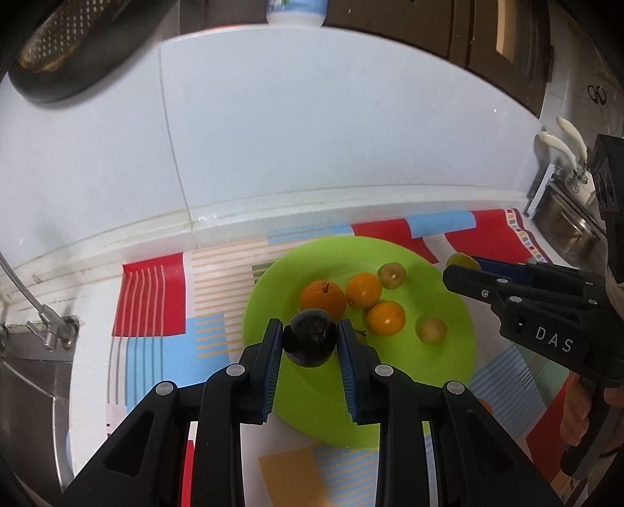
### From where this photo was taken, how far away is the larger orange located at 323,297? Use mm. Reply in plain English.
From the viewpoint of this photo, the larger orange located at 323,297 is 193 millimetres away.

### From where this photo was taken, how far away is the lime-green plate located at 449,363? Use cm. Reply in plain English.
Measured from the camera, the lime-green plate located at 449,363 is 17.5 centimetres away.

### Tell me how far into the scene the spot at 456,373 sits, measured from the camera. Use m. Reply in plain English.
From where the picture was taken, the spot at 456,373 is about 0.164 metres away.

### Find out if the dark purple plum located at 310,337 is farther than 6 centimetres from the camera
yep

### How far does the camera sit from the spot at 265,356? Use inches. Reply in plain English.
The spot at 265,356 is at a depth of 3.5 inches.

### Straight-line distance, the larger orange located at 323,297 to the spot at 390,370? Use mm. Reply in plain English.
The larger orange located at 323,297 and the spot at 390,370 sit about 118 millimetres from each other.

